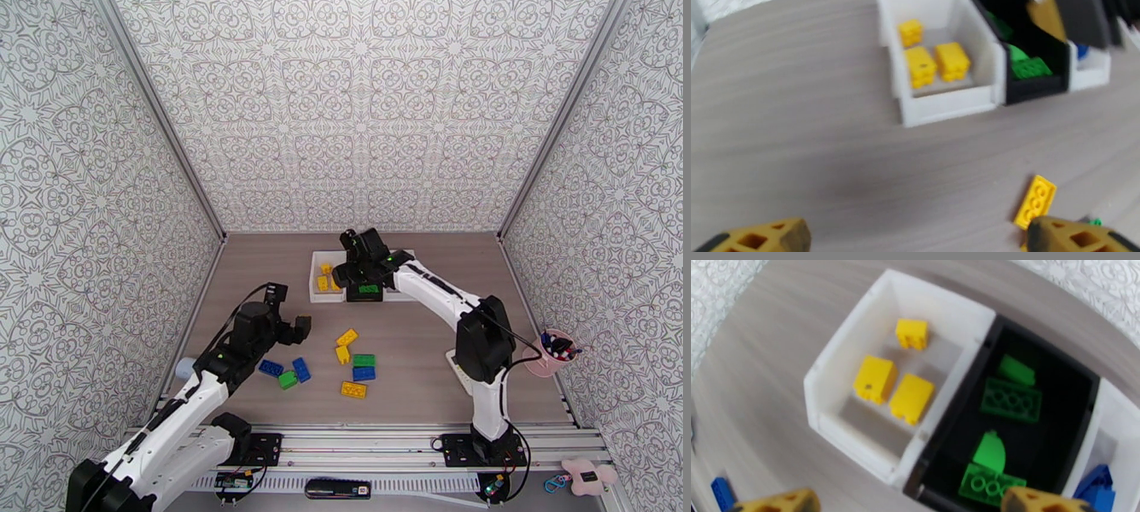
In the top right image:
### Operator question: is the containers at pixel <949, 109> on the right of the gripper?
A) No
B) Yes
B) Yes

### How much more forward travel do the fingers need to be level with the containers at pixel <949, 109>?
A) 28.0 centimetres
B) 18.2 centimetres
B) 18.2 centimetres

